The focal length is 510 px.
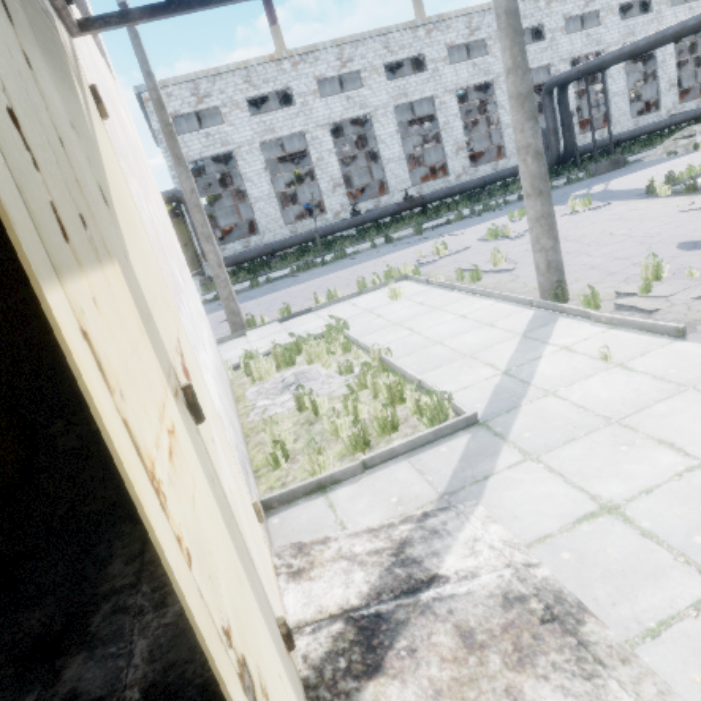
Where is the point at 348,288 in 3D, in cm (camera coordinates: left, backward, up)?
(8, -1618, 199)

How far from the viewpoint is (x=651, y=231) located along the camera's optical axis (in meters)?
12.3

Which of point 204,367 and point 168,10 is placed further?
point 204,367

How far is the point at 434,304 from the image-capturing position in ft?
38.0

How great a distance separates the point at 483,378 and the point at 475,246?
1083 centimetres

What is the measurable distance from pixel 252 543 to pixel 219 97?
31.4 m

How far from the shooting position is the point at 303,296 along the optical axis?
17.1 m

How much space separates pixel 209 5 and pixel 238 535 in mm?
3329

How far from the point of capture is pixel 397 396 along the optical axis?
7.13m

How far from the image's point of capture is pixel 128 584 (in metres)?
4.33

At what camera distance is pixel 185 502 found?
155cm

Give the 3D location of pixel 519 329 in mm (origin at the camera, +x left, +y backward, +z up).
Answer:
(-2842, -8607, 354)

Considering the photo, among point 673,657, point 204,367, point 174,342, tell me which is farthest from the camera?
point 204,367

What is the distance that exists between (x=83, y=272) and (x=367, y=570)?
3.36 meters

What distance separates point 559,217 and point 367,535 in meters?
16.3

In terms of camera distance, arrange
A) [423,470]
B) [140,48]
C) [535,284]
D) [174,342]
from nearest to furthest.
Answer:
[174,342]
[423,470]
[535,284]
[140,48]

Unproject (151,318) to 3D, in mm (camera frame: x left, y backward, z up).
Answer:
(882, -2210, 141)

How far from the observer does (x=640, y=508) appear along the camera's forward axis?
4.14 metres

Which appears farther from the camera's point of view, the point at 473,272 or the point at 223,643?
the point at 473,272

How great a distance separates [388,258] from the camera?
64.5ft

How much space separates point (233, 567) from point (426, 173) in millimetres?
38240

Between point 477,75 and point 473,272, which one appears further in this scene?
point 477,75

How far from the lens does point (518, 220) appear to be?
64.1 feet
